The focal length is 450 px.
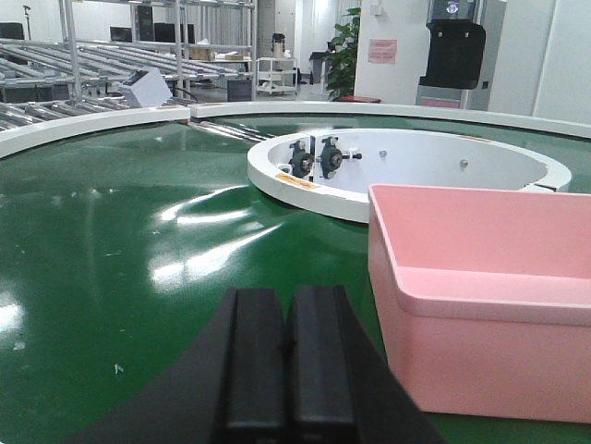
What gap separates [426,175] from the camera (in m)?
1.119

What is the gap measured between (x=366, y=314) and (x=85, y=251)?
12.76 inches

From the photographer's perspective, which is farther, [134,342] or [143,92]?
[143,92]

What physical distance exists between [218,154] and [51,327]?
2.016 feet

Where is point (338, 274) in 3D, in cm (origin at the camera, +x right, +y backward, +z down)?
(5.9, -49.8, 8.0)

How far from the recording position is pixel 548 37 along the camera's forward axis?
2.936 m

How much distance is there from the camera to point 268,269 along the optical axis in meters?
0.500

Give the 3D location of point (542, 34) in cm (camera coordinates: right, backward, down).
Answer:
(164.4, -294.8, -105.8)

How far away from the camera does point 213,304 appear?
0.431 m

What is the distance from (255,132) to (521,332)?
968 mm

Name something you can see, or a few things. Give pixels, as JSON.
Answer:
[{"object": "pink bin", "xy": [480, 296]}]

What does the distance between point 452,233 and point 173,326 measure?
1.015 ft

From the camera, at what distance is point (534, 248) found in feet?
1.647

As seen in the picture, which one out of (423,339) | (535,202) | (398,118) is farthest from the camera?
(398,118)

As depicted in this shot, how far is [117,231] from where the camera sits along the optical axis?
1.905 ft

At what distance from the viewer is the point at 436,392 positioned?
30.9cm

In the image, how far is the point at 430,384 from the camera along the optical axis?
1.005 feet

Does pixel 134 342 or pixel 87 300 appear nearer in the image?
pixel 134 342
